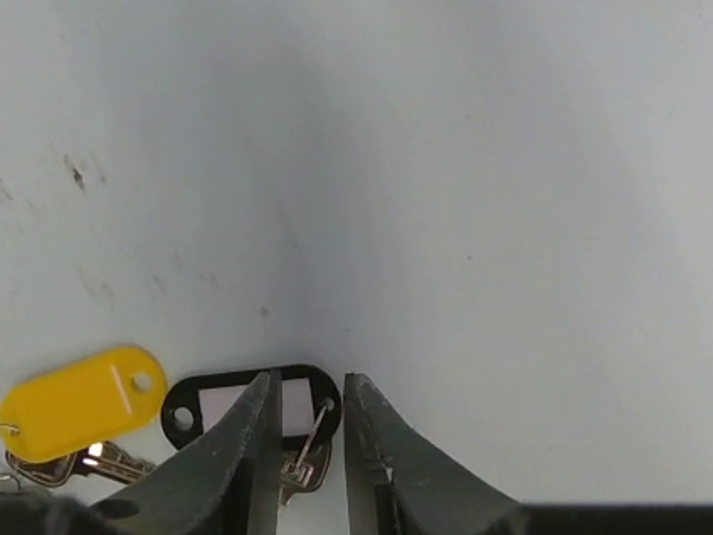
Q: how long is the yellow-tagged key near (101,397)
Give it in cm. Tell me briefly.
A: Looks like 5.0 centimetres.
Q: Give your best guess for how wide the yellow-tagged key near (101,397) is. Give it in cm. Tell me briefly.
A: Something like 2.3 centimetres.
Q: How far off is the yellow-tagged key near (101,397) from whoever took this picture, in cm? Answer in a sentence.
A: I'd say 18.9 centimetres.
